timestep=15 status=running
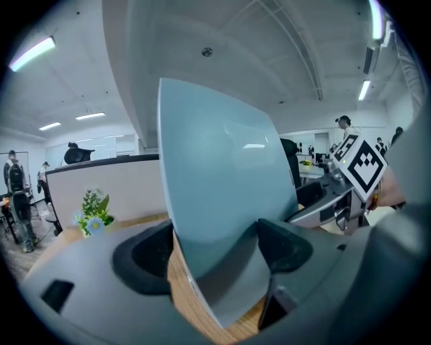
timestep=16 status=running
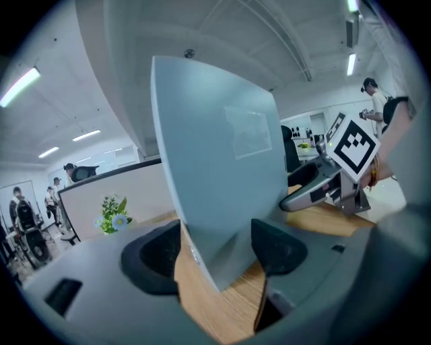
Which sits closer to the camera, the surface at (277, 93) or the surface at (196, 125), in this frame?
The surface at (196, 125).

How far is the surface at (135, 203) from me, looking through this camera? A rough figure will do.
355 mm.

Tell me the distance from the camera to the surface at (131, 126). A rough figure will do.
1925 mm.

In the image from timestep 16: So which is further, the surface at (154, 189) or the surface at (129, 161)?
The surface at (129, 161).

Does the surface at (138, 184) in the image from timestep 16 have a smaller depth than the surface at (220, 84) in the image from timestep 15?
Yes.

